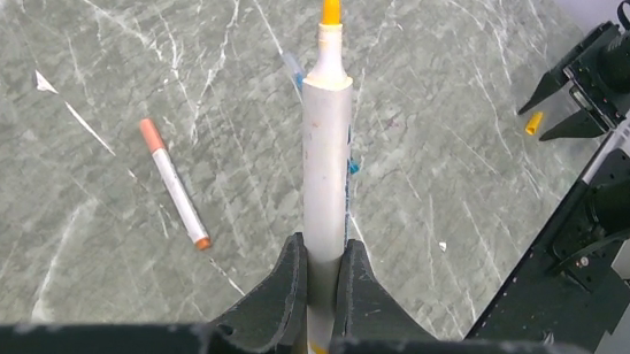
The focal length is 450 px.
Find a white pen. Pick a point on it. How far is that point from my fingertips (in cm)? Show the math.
Where the fingertips would meet: at (333, 249), depth ~ 14.9 cm
White pen: at (196, 230), depth ~ 36.9 cm
Forward = object depth - fingertip depth = 36.9 - 14.9 = 22.0 cm
Right of the fingertips ~ -12.1 cm
Down from the fingertips ~ 1.0 cm
Distance = sqrt(forward**2 + right**2 + down**2) = sqrt(22.0**2 + (-12.1)**2 + 1.0**2) = 25.1 cm
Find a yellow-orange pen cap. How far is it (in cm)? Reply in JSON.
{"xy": [154, 141], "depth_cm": 38.2}
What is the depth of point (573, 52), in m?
0.489
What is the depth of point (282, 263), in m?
0.113
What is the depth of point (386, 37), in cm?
51.7
